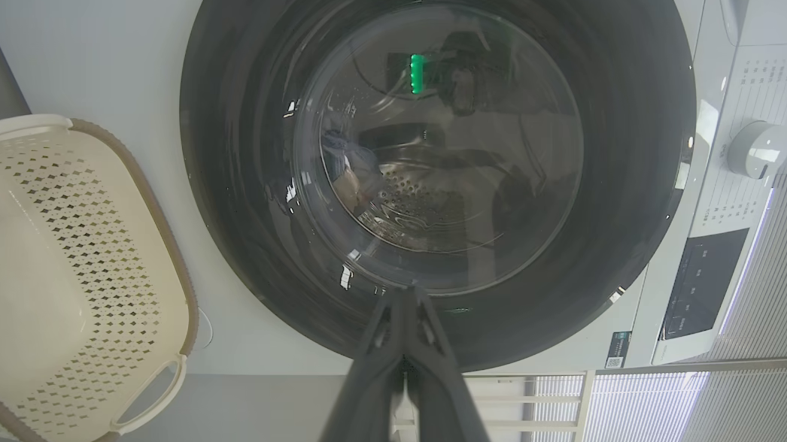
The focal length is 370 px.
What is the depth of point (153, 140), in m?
0.397
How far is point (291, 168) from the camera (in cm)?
38.9
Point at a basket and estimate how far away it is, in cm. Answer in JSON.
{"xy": [46, 284], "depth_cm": 42.8}
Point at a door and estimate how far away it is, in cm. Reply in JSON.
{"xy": [234, 194], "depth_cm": 38.5}
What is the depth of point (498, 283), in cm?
42.9
